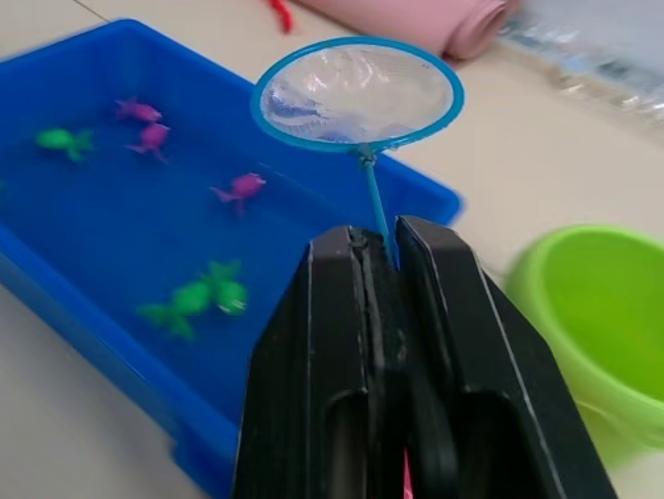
(1) Which is nearer to us in this shot, the point at (5, 176) or the point at (163, 309)?
Solution: the point at (163, 309)
(2) Find the depth of the point at (576, 62). No need to be exact.
Solution: 61 centimeters
(3) Tell me the distance from the viewpoint to the point at (229, 226). No need to be exact.
Solution: 35 centimeters
(4) Which lies at the greater depth: the point at (60, 384) or the point at (380, 78)?
Solution: the point at (60, 384)
(5) How far is the point at (407, 108) from where the picture was taken? No need to be exact.
Solution: 19 centimeters
(6) How far does the point at (5, 176) sit from the point at (380, 78)? No need to be exact.
Solution: 28 centimeters
